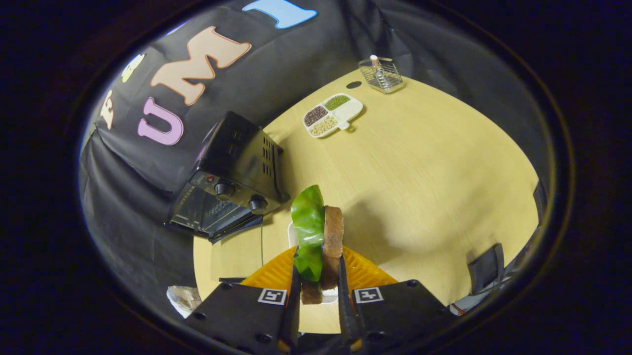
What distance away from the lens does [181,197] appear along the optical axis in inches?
8.54

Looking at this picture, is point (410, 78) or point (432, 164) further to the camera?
point (410, 78)

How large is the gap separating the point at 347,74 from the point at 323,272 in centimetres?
69.7

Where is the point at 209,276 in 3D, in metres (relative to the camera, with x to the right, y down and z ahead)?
(-0.399, 0.384, 0.386)

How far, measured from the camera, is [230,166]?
9.28 inches

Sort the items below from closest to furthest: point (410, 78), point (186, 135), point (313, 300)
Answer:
1. point (313, 300)
2. point (410, 78)
3. point (186, 135)

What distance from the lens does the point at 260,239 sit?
327 mm

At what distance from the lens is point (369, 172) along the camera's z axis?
0.865 ft

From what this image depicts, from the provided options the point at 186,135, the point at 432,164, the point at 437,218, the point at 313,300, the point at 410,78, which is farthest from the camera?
the point at 186,135

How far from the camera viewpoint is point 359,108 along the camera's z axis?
33.1cm

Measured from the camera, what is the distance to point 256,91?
0.493 metres

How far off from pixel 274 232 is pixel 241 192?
124 mm

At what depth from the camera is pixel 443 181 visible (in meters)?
0.192

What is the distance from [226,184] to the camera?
221mm

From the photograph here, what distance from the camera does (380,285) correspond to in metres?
0.075

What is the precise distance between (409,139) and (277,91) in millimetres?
532

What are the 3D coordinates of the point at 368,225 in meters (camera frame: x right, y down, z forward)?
(0.073, 0.072, 0.229)

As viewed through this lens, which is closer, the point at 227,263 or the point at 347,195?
the point at 347,195

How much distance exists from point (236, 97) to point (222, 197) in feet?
1.698

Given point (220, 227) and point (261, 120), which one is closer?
point (220, 227)

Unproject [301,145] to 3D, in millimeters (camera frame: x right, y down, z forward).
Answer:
(-46, -111, 396)

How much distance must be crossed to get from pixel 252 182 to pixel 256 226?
0.493 feet

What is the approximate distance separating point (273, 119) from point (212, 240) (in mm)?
594
